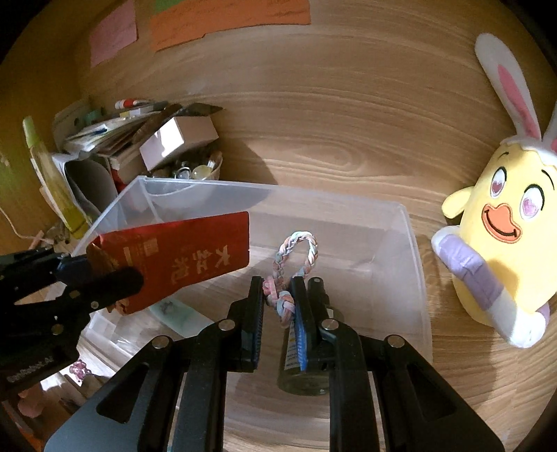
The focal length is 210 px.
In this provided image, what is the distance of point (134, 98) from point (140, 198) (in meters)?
0.20

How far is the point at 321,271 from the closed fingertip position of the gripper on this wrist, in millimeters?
83

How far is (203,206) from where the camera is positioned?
0.20 meters

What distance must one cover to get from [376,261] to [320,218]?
2.88 inches

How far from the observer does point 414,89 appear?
14.2 cm

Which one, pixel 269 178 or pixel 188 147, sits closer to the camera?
pixel 188 147

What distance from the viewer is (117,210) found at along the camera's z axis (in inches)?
6.60

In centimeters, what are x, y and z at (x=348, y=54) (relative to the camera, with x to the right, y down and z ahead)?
(7.0, -16.8, 14.4)

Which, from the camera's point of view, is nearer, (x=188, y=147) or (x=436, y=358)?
(x=436, y=358)

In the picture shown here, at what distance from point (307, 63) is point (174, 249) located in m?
0.21

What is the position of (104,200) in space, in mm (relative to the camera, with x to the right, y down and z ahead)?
(-222, -39, 214)

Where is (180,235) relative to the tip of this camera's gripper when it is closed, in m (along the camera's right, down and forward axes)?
(-0.067, -0.033, 0.011)

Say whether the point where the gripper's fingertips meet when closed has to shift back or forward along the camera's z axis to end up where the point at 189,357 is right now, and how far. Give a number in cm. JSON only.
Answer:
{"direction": "back", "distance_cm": 6.4}

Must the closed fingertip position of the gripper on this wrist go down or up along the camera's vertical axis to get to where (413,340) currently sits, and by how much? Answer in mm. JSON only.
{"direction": "down", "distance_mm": 25}

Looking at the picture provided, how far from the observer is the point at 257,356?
7.1 cm

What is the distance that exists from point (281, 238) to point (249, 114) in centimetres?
15.1

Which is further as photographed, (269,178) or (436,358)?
(269,178)

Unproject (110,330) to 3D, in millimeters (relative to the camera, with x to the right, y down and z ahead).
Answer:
(-162, 98, 149)

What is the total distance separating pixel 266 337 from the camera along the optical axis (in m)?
0.16

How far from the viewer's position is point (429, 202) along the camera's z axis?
0.22 metres

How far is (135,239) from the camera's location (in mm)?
116

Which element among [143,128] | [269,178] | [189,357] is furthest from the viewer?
[269,178]

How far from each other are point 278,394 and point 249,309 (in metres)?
0.09

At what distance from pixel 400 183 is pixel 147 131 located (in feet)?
0.97

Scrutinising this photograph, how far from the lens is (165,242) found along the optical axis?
0.13 metres

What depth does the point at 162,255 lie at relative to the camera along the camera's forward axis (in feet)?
0.44

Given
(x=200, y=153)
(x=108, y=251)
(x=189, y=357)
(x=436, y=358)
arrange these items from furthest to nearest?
1. (x=200, y=153)
2. (x=436, y=358)
3. (x=108, y=251)
4. (x=189, y=357)
